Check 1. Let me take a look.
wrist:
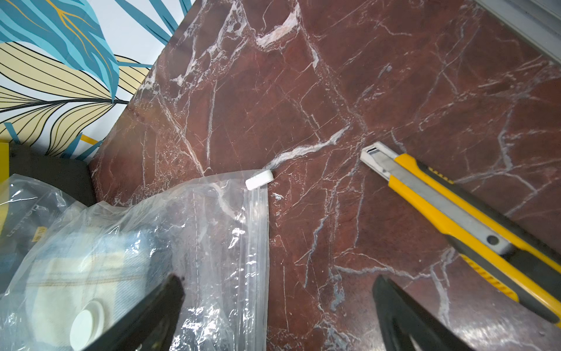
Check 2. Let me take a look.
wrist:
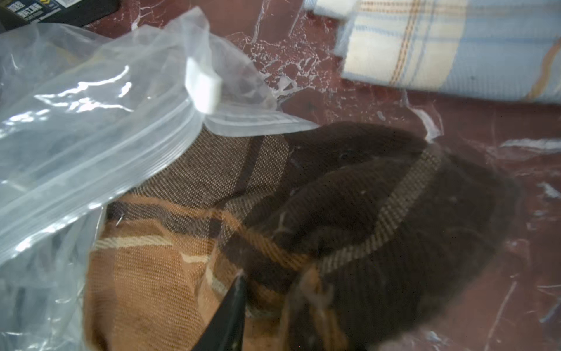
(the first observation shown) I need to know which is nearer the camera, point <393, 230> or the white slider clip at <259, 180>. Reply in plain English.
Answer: It looks like point <393, 230> is nearer.
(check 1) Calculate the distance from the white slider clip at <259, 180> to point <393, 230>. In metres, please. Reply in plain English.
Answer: Estimated: 0.140 metres.
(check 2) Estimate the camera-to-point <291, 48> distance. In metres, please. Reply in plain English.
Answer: The camera is 0.213 metres from point <291, 48>.
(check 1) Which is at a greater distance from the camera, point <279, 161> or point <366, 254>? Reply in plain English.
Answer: point <279, 161>
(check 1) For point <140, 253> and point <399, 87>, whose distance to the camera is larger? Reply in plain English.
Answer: Point <140, 253> is the more distant one.
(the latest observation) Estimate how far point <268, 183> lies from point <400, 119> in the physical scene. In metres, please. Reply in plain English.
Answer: Looks like 0.137 metres.
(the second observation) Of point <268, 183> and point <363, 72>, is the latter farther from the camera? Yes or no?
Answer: yes
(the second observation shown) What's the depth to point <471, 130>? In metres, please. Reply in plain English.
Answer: The camera is 0.169 metres from point <471, 130>.
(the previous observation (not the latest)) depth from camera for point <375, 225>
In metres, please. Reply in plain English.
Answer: It's about 0.175 metres away.
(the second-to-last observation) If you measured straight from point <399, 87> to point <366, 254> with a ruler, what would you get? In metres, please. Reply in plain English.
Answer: 0.142 metres
